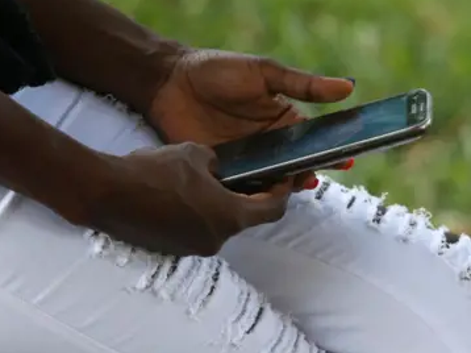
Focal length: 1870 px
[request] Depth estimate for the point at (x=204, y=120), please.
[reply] Approx. 122cm
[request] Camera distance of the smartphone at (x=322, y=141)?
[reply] Approx. 111cm
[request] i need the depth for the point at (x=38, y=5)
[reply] Approx. 121cm
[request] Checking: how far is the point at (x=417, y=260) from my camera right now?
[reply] Approx. 117cm
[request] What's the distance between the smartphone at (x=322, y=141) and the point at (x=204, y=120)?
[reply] Approx. 13cm
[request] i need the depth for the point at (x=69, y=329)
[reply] Approx. 105cm
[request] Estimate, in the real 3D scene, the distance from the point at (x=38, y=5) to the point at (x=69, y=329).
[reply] Approx. 26cm
